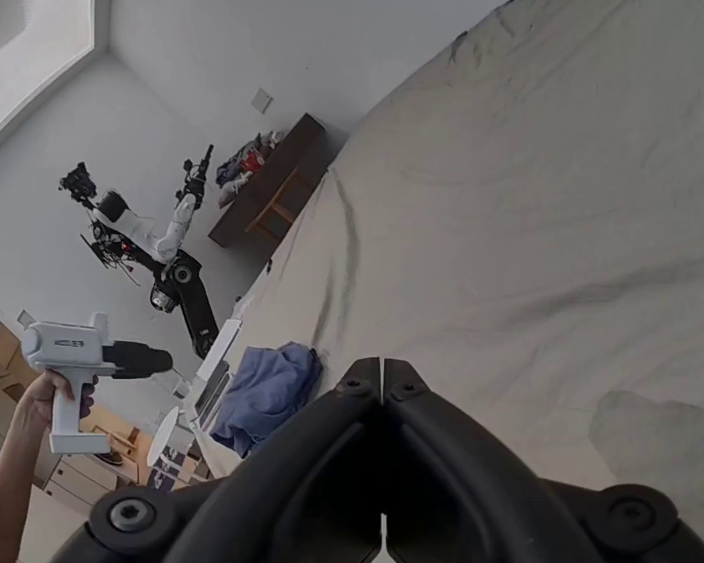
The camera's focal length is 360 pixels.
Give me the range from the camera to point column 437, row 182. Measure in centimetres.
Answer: About 56.9 cm
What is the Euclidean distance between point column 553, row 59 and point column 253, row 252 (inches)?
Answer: About 90.5 in
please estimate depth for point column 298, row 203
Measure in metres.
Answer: About 1.843 m
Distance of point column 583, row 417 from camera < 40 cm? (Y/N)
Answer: Y
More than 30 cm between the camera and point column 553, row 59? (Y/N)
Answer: Y
